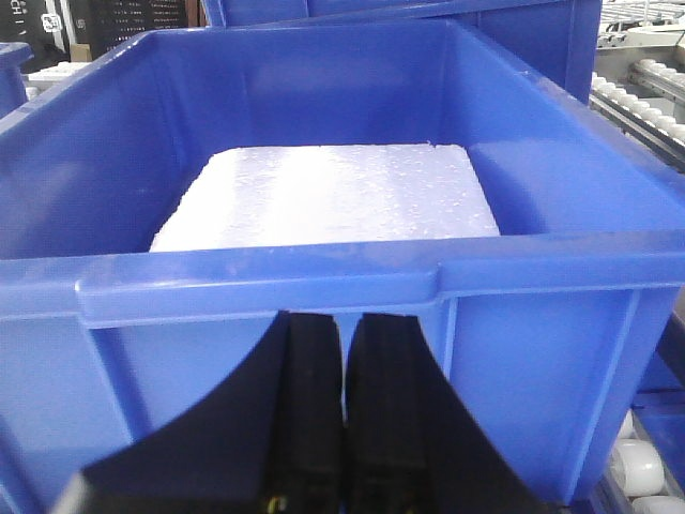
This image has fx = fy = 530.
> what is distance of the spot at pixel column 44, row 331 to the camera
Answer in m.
0.199m
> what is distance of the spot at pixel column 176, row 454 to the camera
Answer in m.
0.073m
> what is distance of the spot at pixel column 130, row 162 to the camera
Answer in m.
0.482m
